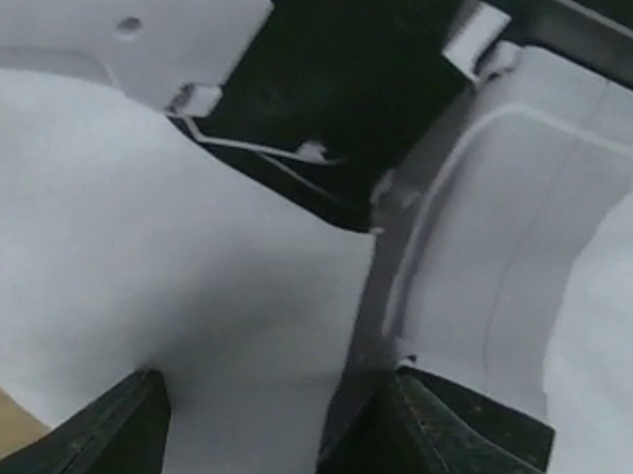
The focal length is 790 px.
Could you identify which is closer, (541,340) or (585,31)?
(585,31)

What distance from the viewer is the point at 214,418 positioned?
15.1cm

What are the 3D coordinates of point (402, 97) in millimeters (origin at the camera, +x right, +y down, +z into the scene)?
(14, -23, 134)

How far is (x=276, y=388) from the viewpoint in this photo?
0.490 ft

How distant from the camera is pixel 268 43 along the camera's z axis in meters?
0.131

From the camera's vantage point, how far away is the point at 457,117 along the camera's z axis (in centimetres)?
13.4

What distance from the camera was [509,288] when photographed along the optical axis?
5.87 inches

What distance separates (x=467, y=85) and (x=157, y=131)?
5.3 centimetres

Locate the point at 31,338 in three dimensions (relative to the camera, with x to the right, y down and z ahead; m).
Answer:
(-0.054, 0.019, 0.146)

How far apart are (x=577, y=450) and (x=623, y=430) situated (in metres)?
0.010

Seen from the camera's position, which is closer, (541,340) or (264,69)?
(264,69)

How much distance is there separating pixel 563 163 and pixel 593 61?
0.058 ft

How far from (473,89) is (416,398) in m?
0.052

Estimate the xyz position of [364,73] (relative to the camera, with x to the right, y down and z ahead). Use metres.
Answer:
(0.008, -0.027, 0.132)

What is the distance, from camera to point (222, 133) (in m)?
0.136

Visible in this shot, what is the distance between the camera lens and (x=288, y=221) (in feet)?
0.468

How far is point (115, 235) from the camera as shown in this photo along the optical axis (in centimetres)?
14.3

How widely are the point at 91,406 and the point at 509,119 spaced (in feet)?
0.271

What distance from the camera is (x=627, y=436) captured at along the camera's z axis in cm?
15.8

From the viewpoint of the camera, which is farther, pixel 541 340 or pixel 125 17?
pixel 541 340

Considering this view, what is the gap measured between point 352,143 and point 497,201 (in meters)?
0.028
